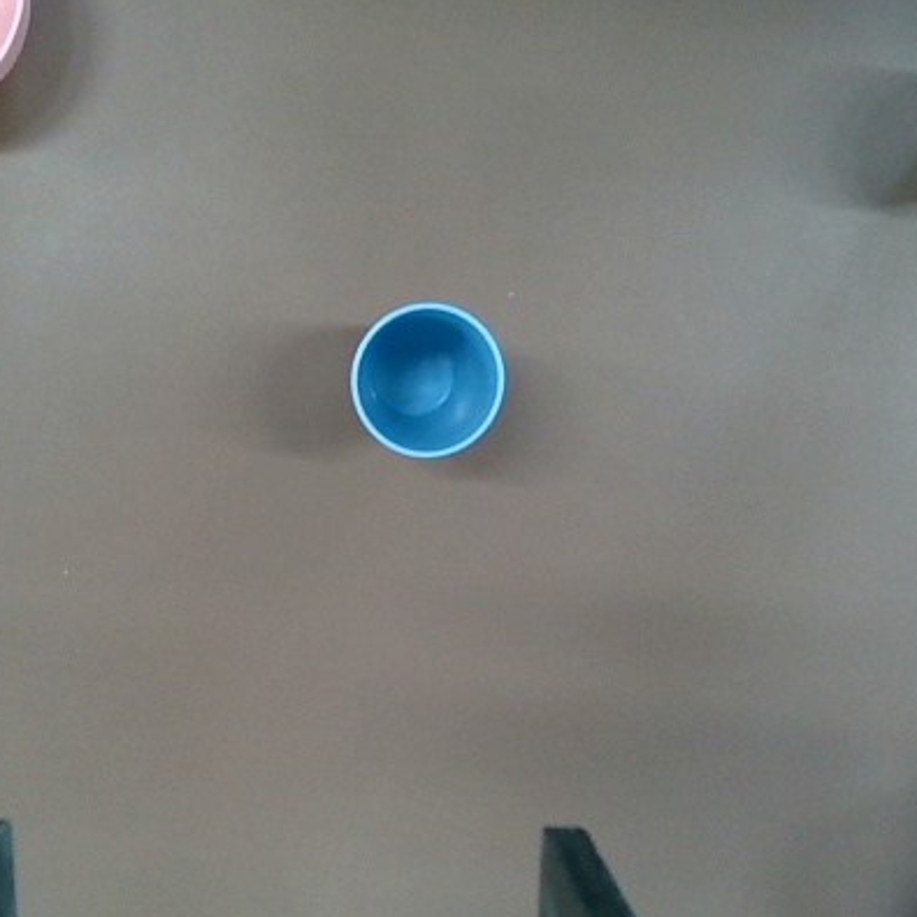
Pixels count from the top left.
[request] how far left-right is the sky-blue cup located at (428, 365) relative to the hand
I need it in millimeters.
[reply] right by 66
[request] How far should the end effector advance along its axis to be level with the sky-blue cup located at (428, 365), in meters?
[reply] 0.410
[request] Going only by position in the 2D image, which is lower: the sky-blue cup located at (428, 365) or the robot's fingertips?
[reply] the robot's fingertips
